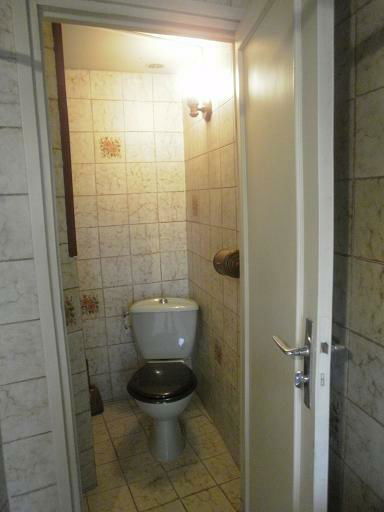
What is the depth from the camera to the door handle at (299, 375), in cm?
98.8
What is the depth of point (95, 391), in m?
2.450
